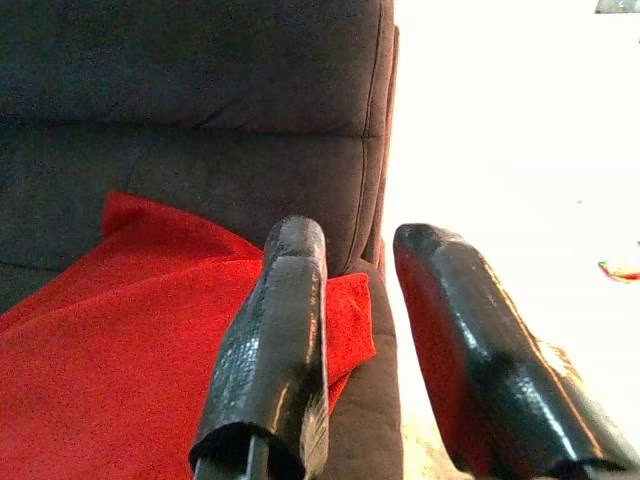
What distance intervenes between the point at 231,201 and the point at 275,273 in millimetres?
405

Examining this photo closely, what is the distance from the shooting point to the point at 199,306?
1.100 ft

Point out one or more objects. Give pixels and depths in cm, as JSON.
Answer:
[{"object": "pillow", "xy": [120, 339], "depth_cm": 31.0}]

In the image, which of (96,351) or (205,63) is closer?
(96,351)

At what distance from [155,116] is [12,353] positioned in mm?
275

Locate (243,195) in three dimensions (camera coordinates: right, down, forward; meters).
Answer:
(-0.087, -0.045, 0.457)

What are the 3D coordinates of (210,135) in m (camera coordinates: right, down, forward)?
(-0.126, -0.114, 0.459)

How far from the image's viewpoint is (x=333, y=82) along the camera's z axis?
422mm

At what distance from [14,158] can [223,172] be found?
0.28 m

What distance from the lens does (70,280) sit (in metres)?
0.42

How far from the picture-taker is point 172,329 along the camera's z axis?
0.32 metres

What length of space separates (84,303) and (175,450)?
166mm

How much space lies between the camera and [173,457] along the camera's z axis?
0.784 ft

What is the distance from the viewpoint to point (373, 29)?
1.355ft

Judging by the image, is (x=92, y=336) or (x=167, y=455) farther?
(x=92, y=336)

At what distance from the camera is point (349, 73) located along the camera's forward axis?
421 millimetres

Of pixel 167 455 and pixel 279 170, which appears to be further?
pixel 279 170

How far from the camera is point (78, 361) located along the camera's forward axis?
0.973 ft
